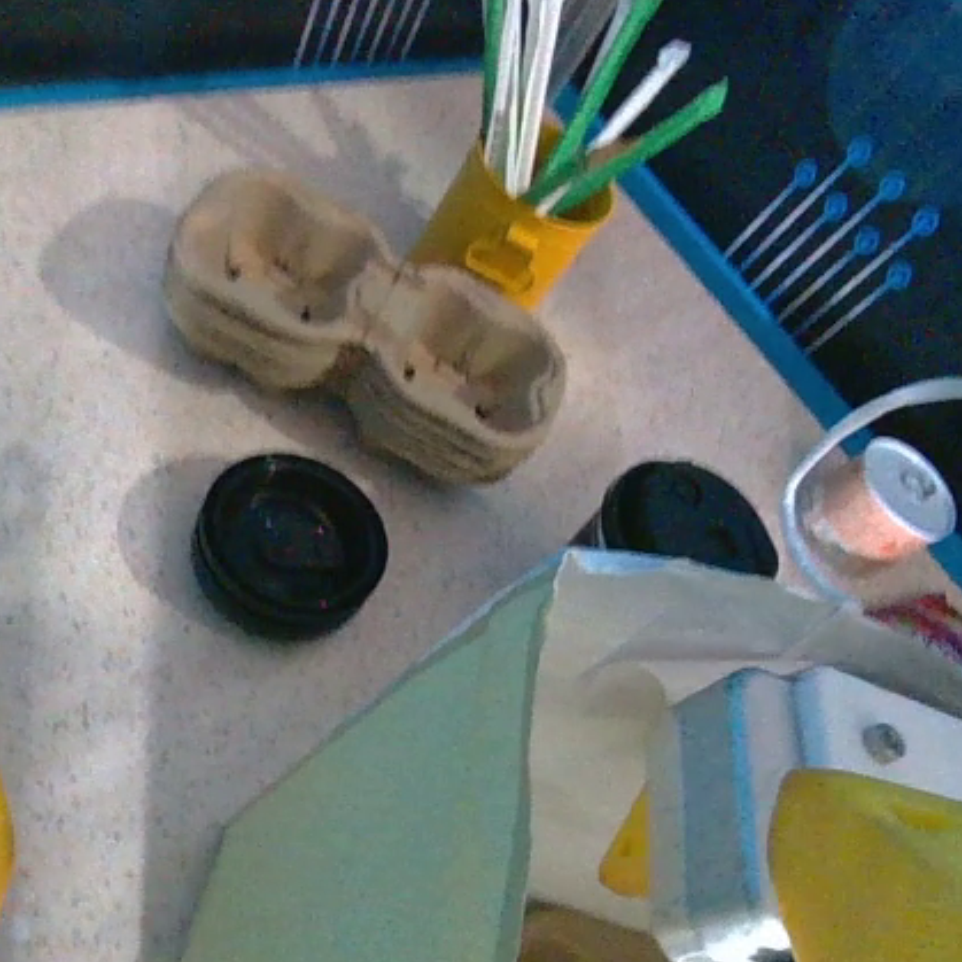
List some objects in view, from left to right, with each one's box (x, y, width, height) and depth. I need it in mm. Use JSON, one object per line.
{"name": "black plastic lid", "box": [193, 455, 195, 183], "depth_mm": 426}
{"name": "yellow mug", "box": [409, 126, 206, 186], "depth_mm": 519}
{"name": "green straw", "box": [528, 78, 200, 138], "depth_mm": 507}
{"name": "black plastic lid", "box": [602, 461, 176, 115], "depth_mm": 399}

